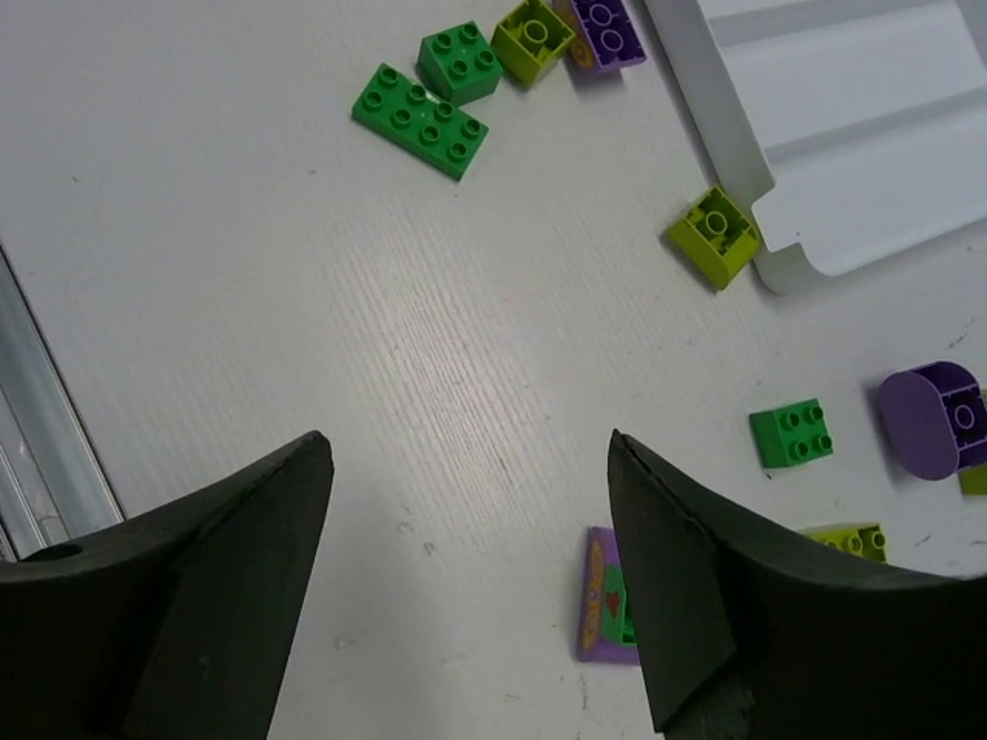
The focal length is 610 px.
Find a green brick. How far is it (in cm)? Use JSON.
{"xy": [395, 107], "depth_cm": 30.4}
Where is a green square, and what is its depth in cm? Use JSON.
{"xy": [460, 70], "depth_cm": 30.7}
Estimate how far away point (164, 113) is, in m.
0.28
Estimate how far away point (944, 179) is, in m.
0.41
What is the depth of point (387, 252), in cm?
29.9
